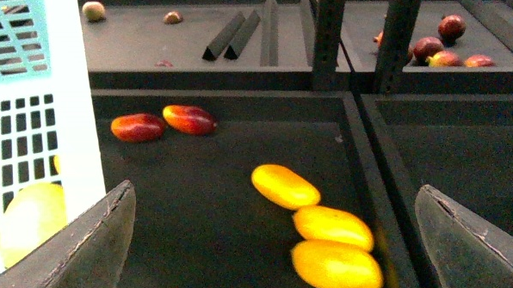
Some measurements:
lateral gap from the fingertips to the basket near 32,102: left by 23.7 cm
the yellow fruit near 331,266 distance (gripper tips): 43.2 cm
the basket depth along approach from the fingertips: 24.4 cm
